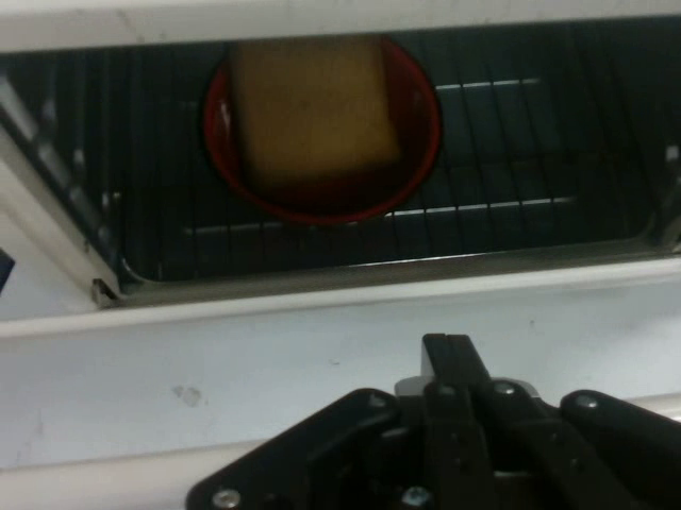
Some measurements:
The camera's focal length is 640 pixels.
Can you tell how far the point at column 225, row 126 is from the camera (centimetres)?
43.1 cm or so.
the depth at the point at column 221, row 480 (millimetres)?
It's 108 mm away.
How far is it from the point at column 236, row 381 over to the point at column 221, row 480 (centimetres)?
Best guess: 35.2 cm.
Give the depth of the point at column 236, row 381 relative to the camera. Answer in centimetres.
Somewhere near 45.1 cm.
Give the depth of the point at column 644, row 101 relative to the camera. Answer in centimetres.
The camera is 45.1 cm from the point at column 644, row 101.
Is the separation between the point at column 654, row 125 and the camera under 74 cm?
yes
